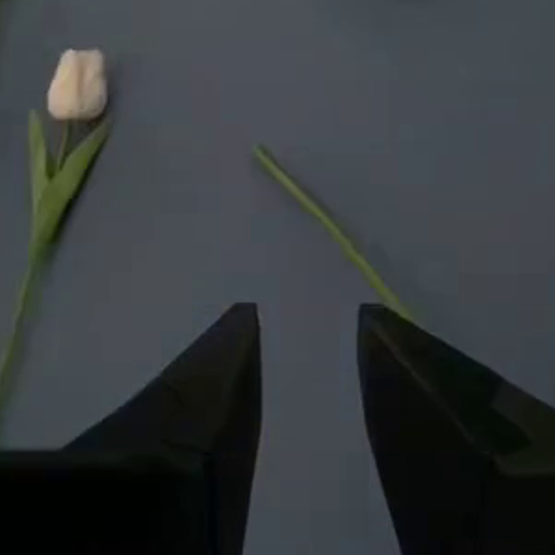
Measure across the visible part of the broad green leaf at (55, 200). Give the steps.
True size ≈ 8.1 cm
Edge pixels: (29, 250), (93, 130)
Size in pixels = √((93 - 29)² + (250 - 130)²) = 136 px
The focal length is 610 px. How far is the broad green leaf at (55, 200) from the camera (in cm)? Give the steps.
Depth = focal length × true size / size in pixels = 610 × 8.1 / 136 = 36.3 cm
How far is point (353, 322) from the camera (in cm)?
23.0
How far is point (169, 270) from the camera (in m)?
0.298
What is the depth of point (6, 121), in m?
0.452
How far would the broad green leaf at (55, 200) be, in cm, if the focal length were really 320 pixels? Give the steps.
Depth = focal length × true size / size in pixels = 320 × 8.1 / 136 = 19.1 cm
